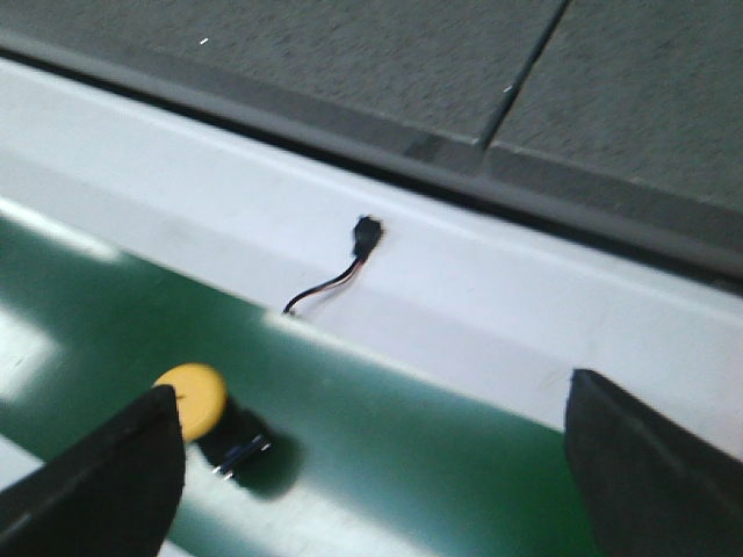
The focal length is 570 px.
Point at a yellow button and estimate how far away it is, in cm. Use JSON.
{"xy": [194, 400], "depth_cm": 27.1}
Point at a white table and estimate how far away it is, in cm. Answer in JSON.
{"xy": [488, 291], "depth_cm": 43.5}
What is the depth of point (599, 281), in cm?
43.1
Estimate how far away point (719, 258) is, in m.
0.398
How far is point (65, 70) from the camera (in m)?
0.662
